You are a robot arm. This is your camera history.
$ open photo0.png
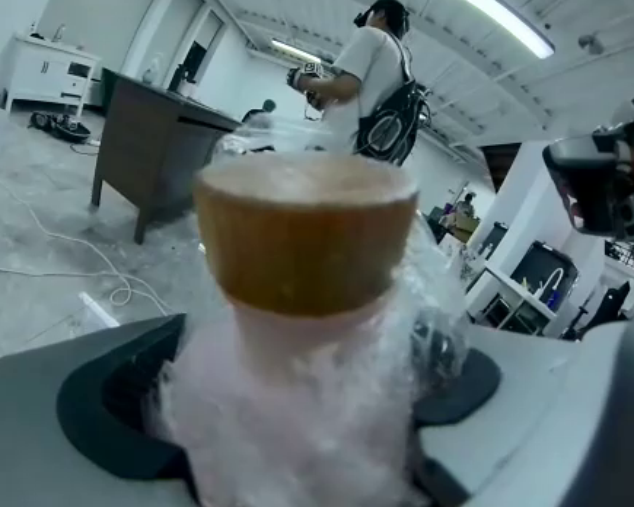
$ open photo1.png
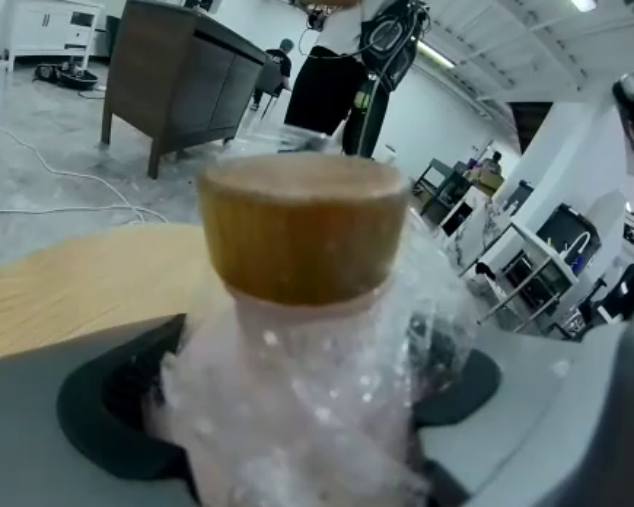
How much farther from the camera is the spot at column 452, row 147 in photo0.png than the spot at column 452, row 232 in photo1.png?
7.6 ft
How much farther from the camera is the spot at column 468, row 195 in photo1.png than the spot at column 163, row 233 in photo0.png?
4.3 ft
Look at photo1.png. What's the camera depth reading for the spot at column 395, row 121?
15.4 ft
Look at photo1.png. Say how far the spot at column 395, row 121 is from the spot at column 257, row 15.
14.3 ft
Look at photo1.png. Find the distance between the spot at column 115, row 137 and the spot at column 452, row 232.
10.6 ft
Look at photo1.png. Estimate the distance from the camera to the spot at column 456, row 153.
15.9 ft
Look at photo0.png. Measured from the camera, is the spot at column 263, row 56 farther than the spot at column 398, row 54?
Yes
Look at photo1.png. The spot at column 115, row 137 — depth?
2.8 ft
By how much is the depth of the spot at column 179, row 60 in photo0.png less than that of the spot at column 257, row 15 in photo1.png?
1.8 ft
